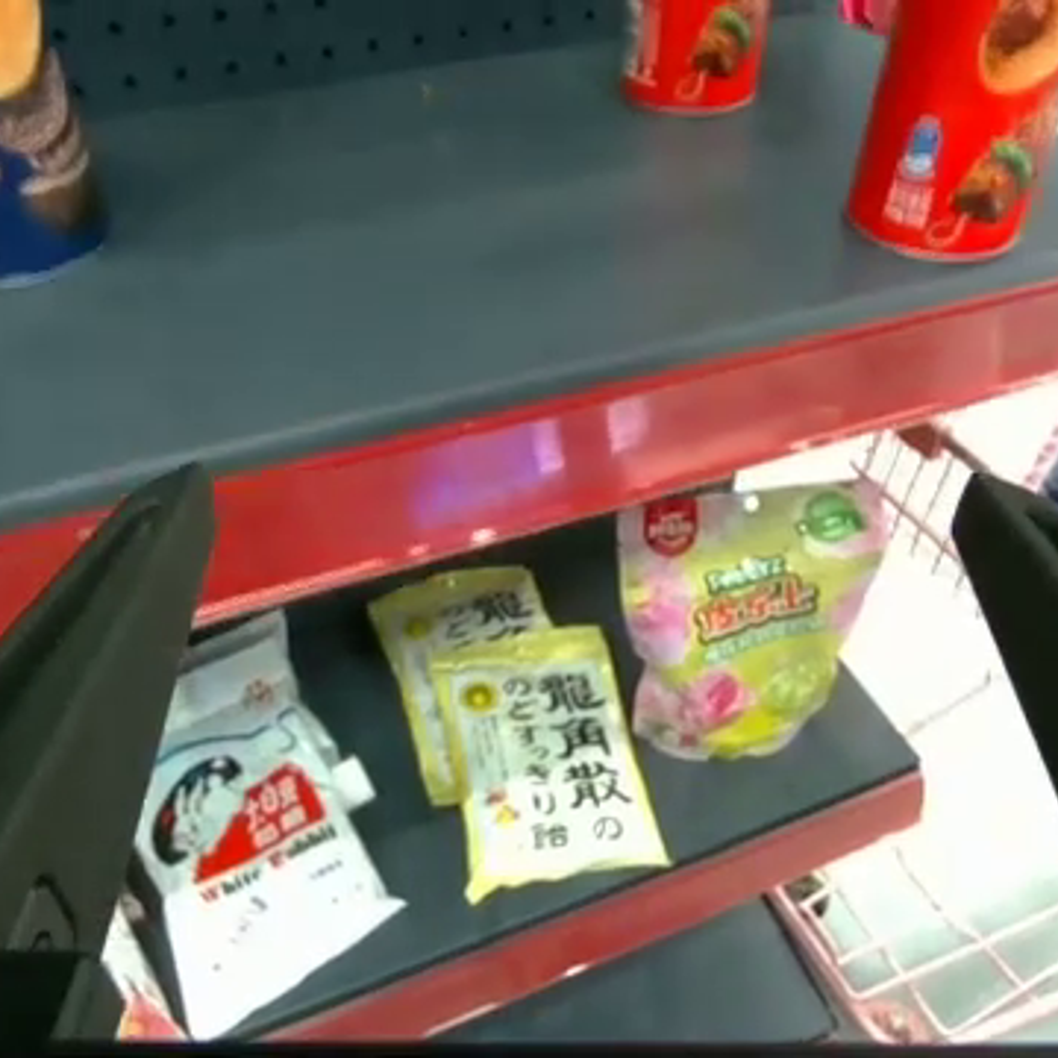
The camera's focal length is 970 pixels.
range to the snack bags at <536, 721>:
67.9 centimetres
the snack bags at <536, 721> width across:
11.6 centimetres
